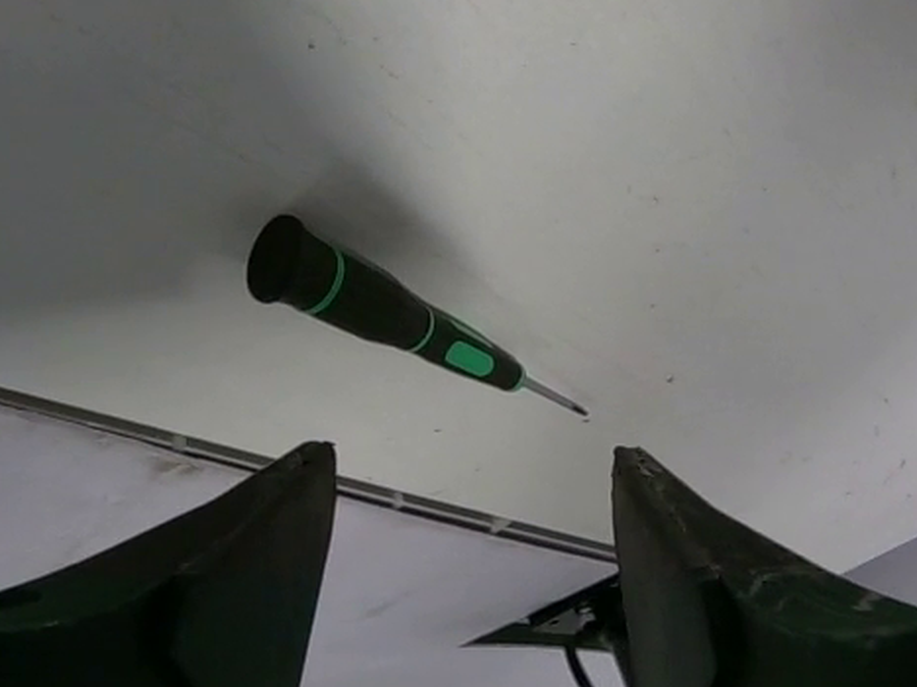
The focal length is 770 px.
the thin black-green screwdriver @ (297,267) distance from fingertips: 2.2 inches
